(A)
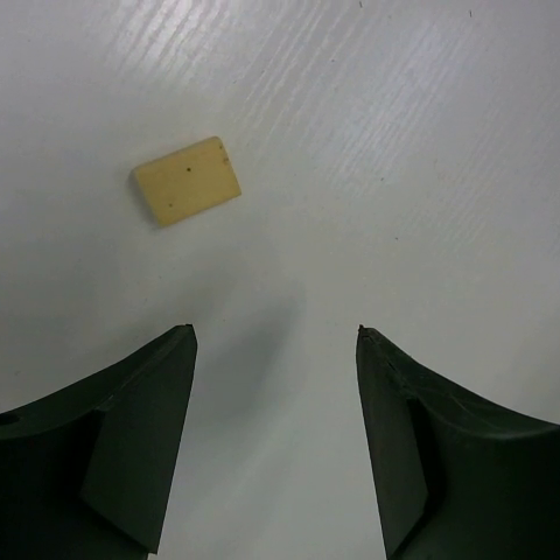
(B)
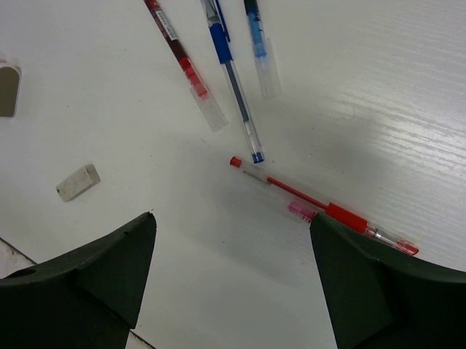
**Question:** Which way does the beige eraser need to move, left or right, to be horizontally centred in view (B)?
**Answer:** right

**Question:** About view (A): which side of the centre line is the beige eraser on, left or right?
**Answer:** left

